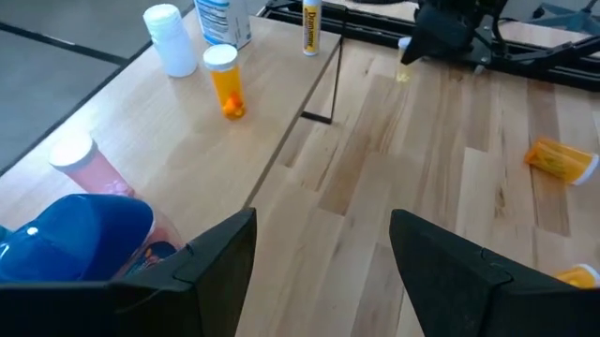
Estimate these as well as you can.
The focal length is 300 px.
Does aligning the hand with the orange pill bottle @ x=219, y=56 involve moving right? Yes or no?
No
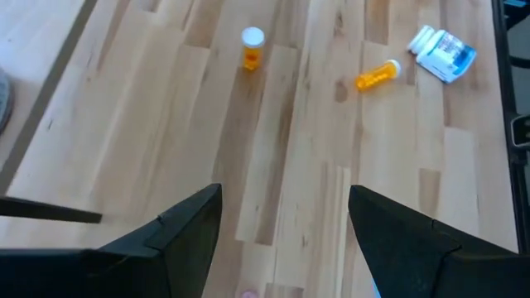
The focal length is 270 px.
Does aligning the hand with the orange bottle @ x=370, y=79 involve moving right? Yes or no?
Yes
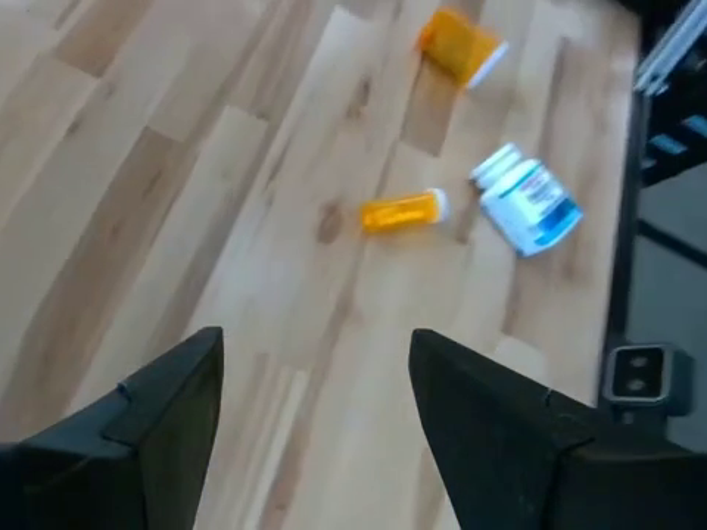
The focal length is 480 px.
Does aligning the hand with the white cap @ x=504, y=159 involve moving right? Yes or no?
Yes
